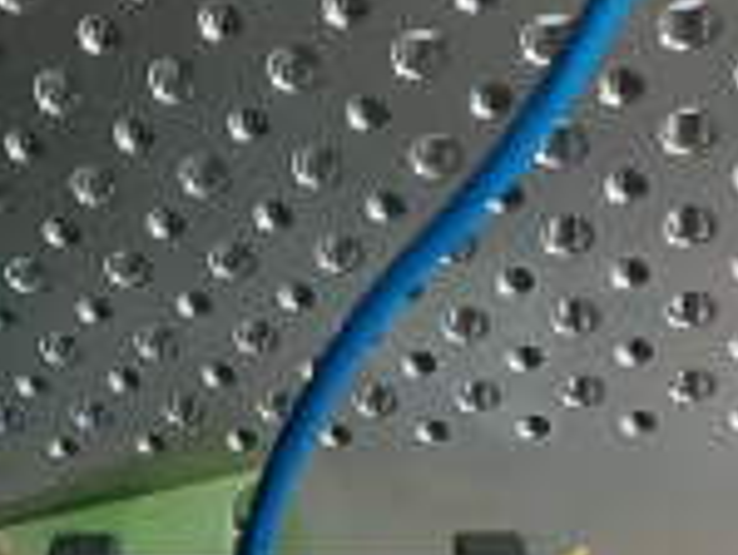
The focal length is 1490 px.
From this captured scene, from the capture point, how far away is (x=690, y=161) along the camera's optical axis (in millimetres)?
250

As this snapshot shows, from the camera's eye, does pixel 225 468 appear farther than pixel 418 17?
Yes

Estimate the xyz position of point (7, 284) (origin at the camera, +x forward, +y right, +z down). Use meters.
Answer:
(0.282, -0.069, 0.001)

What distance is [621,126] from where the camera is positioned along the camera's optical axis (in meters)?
0.247

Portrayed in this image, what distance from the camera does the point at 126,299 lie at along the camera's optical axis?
0.926 feet

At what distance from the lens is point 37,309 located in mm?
286

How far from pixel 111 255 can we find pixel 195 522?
77 mm

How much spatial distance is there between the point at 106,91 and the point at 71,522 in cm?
12.1

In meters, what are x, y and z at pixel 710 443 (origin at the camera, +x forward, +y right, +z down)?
(0.298, 0.067, 0.033)

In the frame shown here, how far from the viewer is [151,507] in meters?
0.325

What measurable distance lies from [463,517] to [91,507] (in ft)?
0.274

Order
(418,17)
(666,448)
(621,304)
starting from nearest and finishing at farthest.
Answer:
1. (418,17)
2. (621,304)
3. (666,448)

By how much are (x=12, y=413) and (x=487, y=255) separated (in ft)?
0.369

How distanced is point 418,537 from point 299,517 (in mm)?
27

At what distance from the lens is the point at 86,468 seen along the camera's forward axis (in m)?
0.320

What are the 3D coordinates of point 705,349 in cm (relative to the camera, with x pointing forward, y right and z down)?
(28.0, 6.2, 1.3)

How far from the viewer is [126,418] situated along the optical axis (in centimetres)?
30.7

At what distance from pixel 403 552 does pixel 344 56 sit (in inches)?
5.31

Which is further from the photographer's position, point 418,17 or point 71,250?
point 71,250

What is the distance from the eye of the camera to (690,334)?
0.910ft

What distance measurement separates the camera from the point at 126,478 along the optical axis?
0.322 metres

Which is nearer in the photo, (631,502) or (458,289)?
(458,289)

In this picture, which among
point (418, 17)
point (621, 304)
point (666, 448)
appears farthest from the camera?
point (666, 448)
